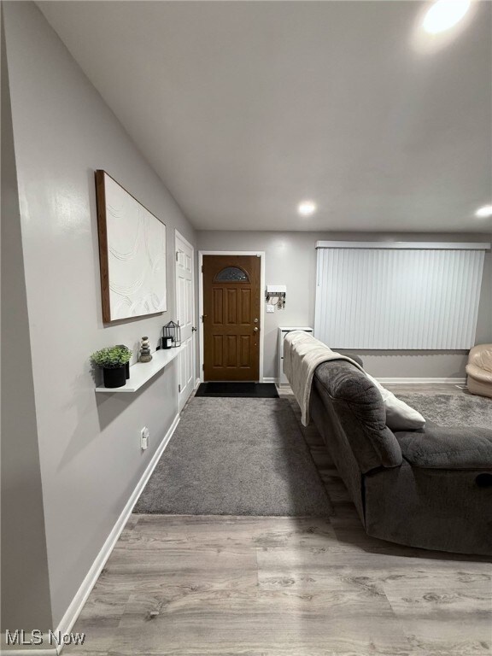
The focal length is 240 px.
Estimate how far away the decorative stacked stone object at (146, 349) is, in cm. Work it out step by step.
Edges: (145, 336), (145, 362)
True size ≈ 18.2 cm
Size in pixels = 362 - 336 = 26 px
Distance from the camera = focal length * true size / size in pixels = 240 * 18.2 / 26 = 168.0 cm
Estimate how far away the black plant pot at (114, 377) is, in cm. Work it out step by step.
Edges: (102, 376), (127, 376)
True size ≈ 12.3 cm
Size in pixels = 127 - 102 = 25 px
Distance from the camera = focal length * true size / size in pixels = 240 * 12.3 / 25 = 118.1 cm
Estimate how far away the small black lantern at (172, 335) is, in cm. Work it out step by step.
Edges: (171, 320), (171, 348)
True size ≈ 26.0 cm
Size in pixels = 348 - 320 = 28 px
Distance from the camera = focal length * true size / size in pixels = 240 * 26.0 / 28 = 222.9 cm
